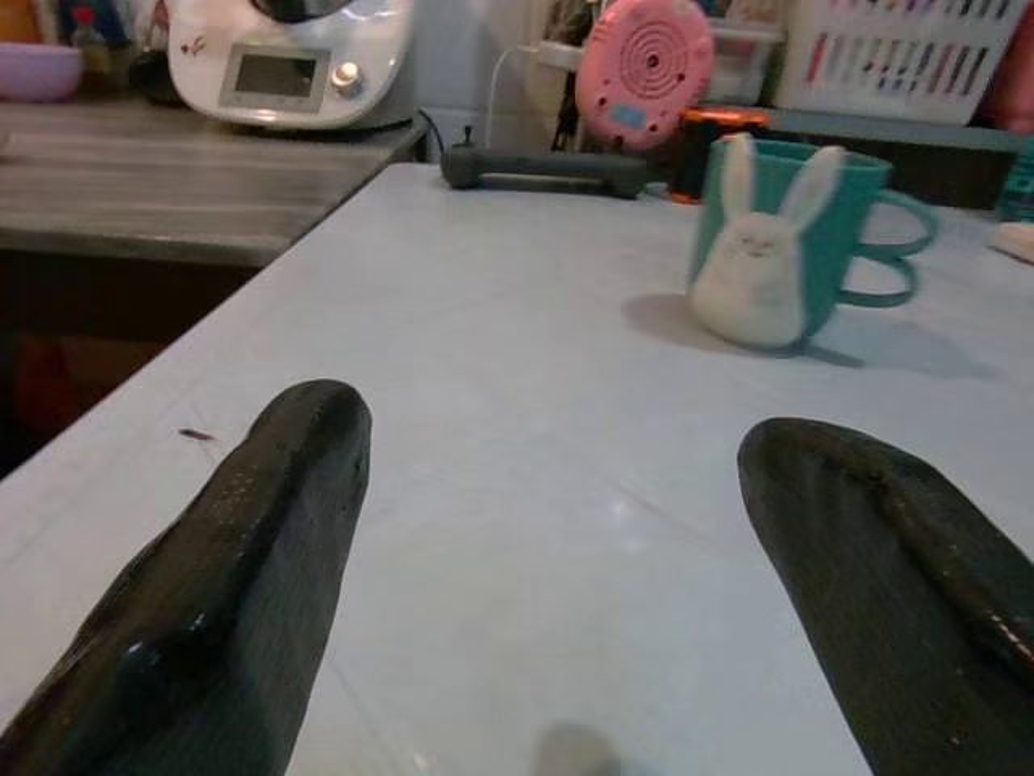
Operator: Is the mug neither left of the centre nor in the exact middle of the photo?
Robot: yes
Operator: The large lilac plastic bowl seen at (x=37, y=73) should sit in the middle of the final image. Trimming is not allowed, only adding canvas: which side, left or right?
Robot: left
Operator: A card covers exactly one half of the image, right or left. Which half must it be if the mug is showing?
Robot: left
